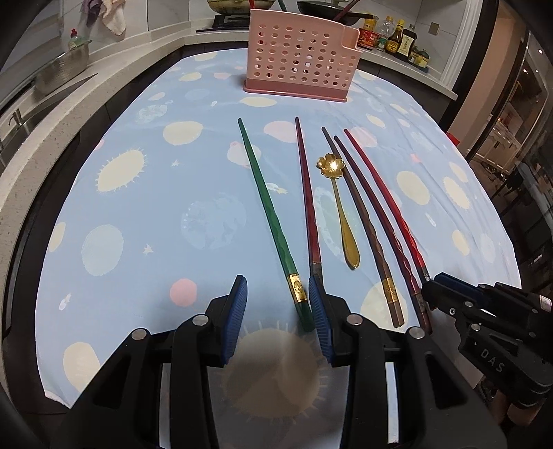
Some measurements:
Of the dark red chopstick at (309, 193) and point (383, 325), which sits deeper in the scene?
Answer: The dark red chopstick at (309, 193)
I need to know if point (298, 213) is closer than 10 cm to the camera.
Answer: No
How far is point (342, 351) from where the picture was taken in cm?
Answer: 6.5 cm
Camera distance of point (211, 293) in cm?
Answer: 12.9 cm
